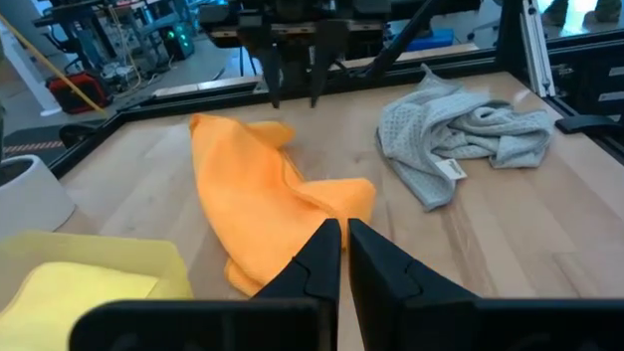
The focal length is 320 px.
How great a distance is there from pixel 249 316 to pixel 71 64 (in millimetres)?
4824

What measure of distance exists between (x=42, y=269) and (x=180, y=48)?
4847mm

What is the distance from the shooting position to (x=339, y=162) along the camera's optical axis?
0.40 m

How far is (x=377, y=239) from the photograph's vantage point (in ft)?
0.29

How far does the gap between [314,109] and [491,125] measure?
0.27m

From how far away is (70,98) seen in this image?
356.4 centimetres

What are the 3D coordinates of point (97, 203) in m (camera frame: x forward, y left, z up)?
(0.425, 0.285, -0.037)

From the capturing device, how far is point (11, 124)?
360.6 cm

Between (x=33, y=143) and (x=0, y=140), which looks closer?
(x=0, y=140)

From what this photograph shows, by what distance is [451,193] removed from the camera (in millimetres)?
310

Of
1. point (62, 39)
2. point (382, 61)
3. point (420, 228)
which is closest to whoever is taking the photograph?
point (420, 228)

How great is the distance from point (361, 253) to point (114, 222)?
39.3 centimetres

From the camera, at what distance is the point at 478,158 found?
35.7 centimetres

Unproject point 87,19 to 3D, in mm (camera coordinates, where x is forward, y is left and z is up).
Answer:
(3684, 2572, 1786)

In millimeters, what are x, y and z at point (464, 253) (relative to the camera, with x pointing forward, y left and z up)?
(261, -125, -64)

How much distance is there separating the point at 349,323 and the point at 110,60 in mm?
4775

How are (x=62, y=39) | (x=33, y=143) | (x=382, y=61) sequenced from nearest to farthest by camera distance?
(x=382, y=61), (x=33, y=143), (x=62, y=39)

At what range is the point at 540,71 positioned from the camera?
1.476 ft

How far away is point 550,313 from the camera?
3.4 cm

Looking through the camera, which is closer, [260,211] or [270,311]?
[270,311]

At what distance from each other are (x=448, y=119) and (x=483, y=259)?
6.77 inches

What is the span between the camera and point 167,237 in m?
0.34

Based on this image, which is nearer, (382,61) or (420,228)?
(420,228)
